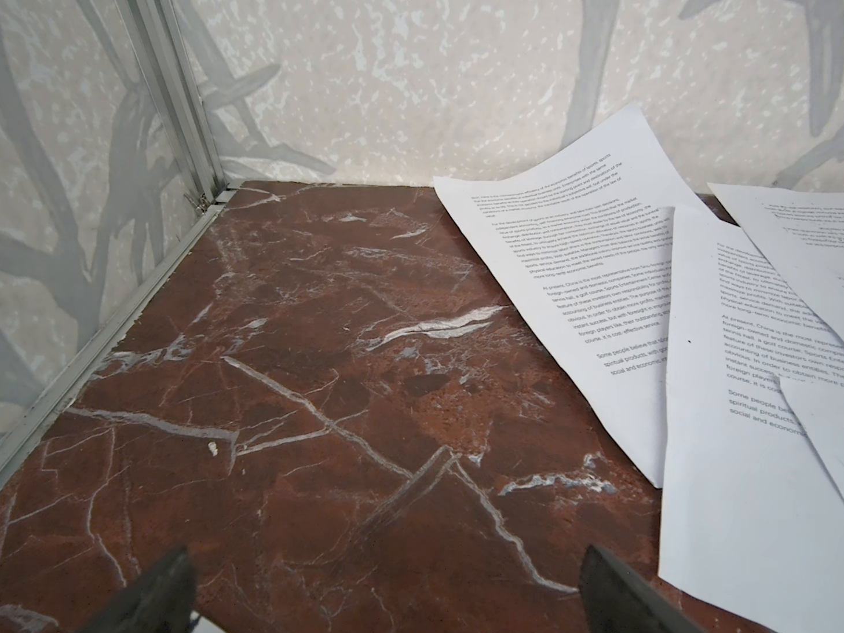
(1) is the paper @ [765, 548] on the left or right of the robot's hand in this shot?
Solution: Right.
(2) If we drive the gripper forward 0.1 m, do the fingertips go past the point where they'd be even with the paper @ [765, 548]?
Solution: Yes.
